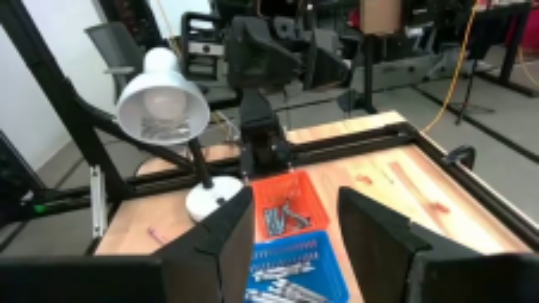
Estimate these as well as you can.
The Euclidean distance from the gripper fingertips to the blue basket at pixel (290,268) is 35.3 cm.
